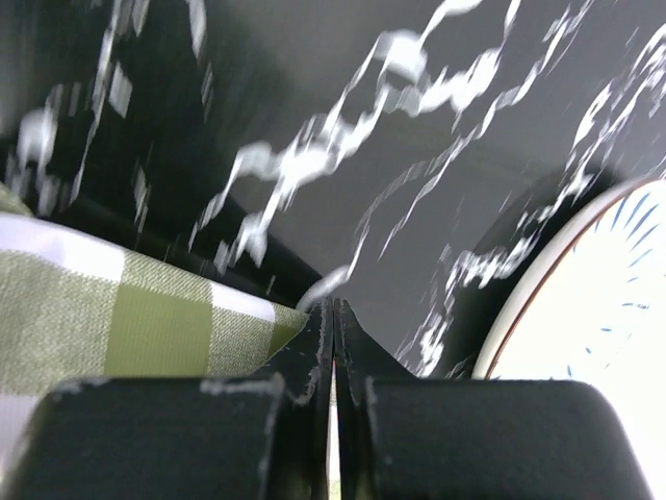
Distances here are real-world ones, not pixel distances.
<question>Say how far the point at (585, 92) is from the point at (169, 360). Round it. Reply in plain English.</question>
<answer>The actual distance between the point at (585, 92) and the point at (169, 360) is close to 20cm.</answer>
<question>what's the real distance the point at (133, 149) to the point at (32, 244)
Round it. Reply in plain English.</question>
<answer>Measured in 3D, the distance from the point at (133, 149) to the point at (32, 244) is 3cm.</answer>
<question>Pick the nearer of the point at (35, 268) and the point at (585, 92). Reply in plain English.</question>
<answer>Of the point at (585, 92) and the point at (35, 268), the one nearer the lens is the point at (35, 268).</answer>
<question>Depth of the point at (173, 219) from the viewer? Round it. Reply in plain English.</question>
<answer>The point at (173, 219) is at a depth of 11cm.</answer>
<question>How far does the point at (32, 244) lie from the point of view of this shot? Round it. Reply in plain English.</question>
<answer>The camera's distance to the point at (32, 244) comes out to 9cm.</answer>
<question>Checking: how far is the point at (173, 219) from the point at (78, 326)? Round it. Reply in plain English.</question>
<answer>distance from the point at (173, 219) to the point at (78, 326) is roughly 3cm</answer>
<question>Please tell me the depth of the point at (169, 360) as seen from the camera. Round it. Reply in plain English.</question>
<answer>The camera depth at the point at (169, 360) is 11cm.</answer>
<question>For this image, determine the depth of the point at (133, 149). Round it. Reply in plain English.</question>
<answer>The range from the camera to the point at (133, 149) is 9cm.</answer>
